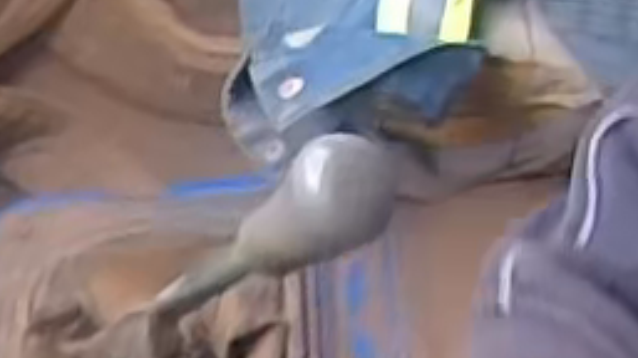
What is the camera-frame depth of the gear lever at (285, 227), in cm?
67.1
